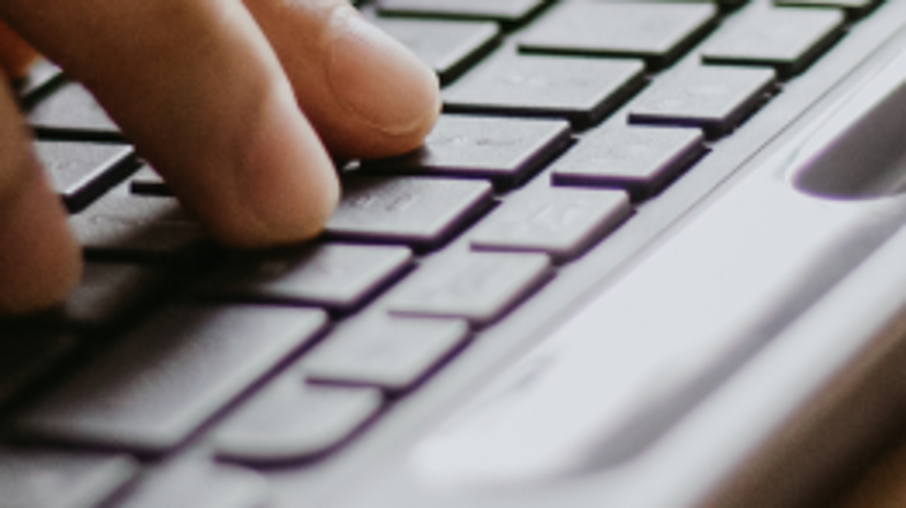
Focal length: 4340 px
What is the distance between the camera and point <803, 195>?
17.3 inches
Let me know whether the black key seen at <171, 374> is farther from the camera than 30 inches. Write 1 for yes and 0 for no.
0
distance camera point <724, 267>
16.8 inches
